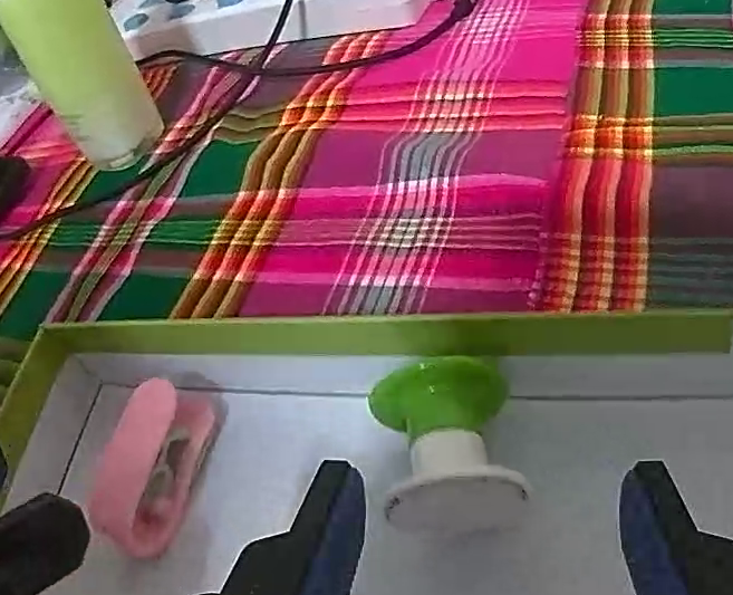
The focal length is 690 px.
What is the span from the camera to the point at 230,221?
0.866 ft

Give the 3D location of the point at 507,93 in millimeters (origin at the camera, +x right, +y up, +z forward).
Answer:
(53, 80, 257)

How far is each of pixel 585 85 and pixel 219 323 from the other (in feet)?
0.543

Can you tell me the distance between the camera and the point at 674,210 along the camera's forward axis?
0.633 ft

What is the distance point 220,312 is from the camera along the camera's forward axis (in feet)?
0.768

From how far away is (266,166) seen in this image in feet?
0.900

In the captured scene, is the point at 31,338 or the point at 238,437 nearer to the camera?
the point at 238,437

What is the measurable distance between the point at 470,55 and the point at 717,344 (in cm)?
19.3

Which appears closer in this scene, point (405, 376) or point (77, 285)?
point (405, 376)

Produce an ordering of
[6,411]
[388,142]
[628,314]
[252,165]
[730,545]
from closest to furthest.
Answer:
1. [730,545]
2. [628,314]
3. [6,411]
4. [388,142]
5. [252,165]

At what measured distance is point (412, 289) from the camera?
21.1 centimetres

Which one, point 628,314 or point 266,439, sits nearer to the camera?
point 628,314

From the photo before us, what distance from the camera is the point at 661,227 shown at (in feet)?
0.627

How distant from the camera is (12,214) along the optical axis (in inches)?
13.58

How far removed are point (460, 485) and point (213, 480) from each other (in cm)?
8.5

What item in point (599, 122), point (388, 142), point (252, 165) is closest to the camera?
point (599, 122)

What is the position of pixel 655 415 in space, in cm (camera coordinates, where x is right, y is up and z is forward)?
(7.0, -2.9, 15.5)

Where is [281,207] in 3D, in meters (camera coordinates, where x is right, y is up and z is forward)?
(-0.032, 0.034, 0.258)

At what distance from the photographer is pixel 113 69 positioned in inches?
11.73

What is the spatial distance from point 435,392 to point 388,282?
0.069 m

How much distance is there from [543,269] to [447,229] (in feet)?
0.122

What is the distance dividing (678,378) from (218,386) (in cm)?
13.3

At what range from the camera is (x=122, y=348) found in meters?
0.206
